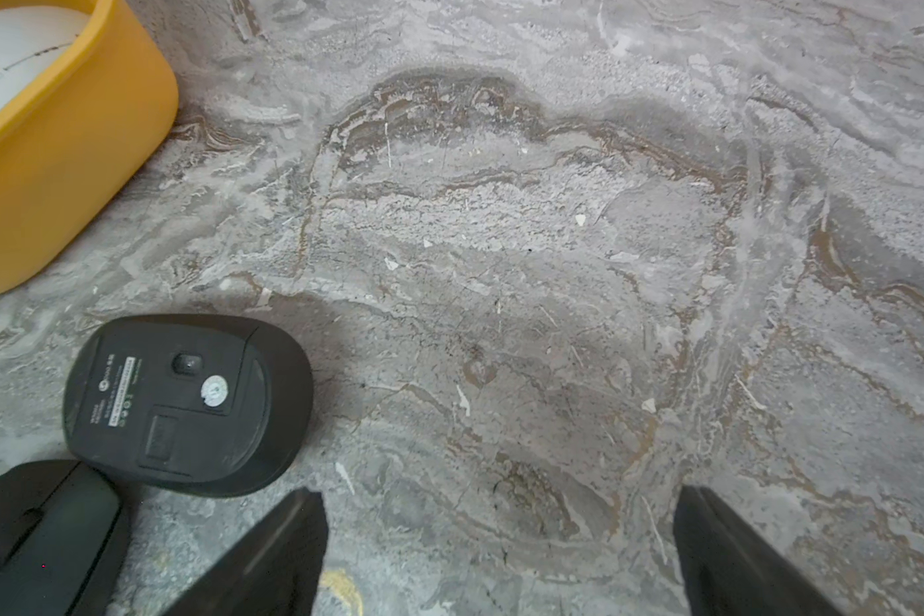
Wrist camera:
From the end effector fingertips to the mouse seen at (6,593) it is 0.178 m.
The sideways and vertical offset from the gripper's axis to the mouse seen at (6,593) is 0.163 m to the left and 0.068 m down.
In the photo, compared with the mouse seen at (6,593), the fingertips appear higher.
